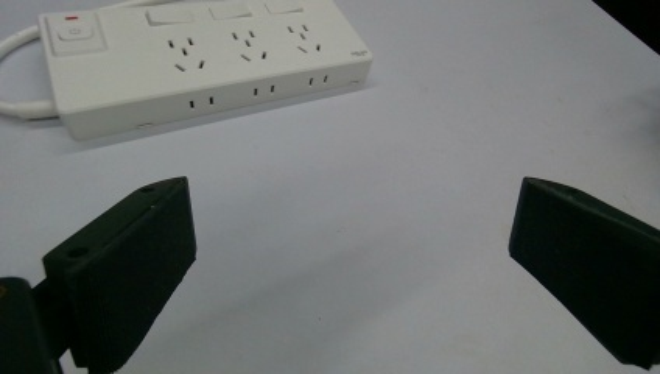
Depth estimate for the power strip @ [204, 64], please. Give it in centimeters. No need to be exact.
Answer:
about 22 centimeters
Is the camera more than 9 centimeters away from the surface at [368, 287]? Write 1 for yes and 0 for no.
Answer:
1
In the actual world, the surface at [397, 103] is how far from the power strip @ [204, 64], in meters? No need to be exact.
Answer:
about 0.15 meters
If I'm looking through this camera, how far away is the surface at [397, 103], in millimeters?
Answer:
about 278 millimeters
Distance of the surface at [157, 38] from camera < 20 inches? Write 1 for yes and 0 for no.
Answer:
1
